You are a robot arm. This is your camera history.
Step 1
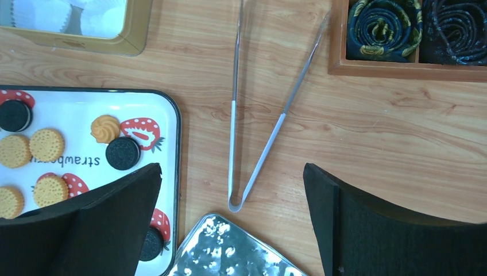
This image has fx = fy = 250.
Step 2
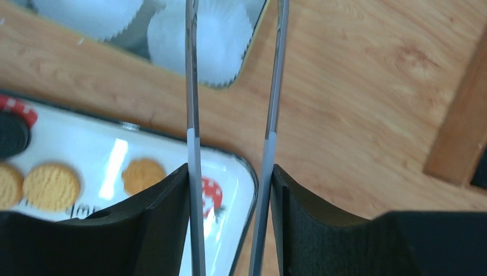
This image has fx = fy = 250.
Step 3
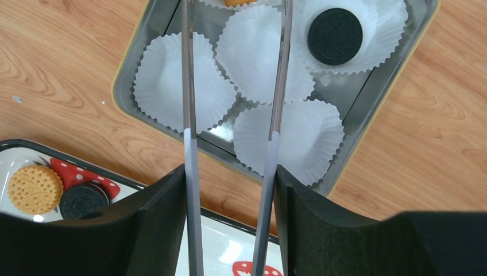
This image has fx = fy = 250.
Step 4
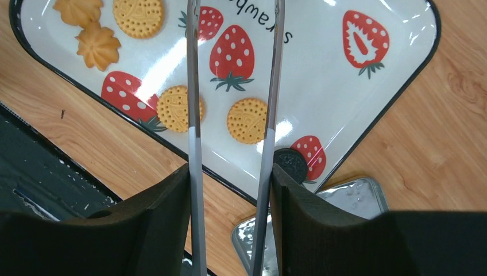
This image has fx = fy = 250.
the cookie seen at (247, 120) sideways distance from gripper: right by 1.2 centimetres
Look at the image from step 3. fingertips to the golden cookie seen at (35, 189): 20.9 centimetres
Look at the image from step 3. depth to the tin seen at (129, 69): 18.4 centimetres
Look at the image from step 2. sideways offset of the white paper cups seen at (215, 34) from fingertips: left by 1.9 centimetres
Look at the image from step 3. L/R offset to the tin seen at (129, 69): left by 7.8 centimetres
